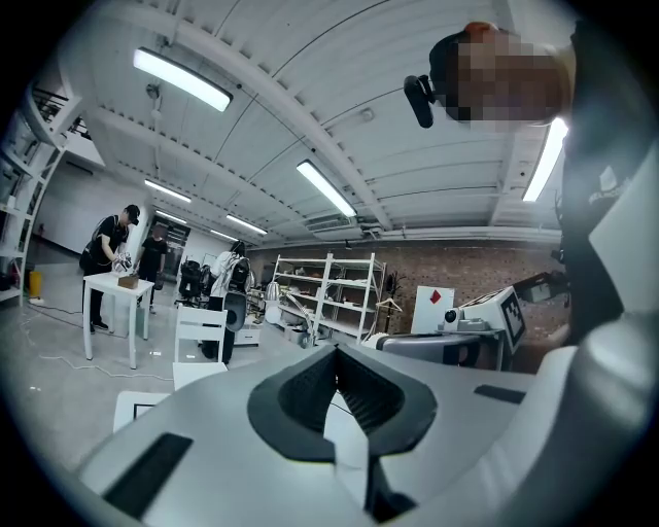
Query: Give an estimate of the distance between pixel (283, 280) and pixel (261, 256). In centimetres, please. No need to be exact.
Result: 189
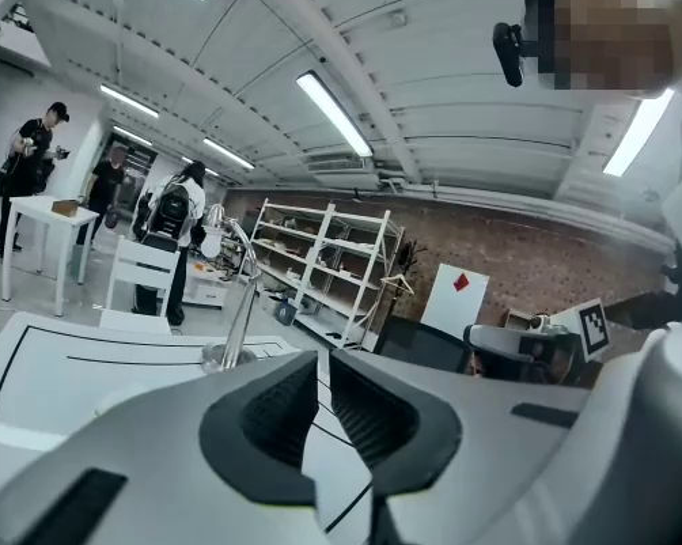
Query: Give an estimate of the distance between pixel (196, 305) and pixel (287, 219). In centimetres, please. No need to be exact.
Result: 265
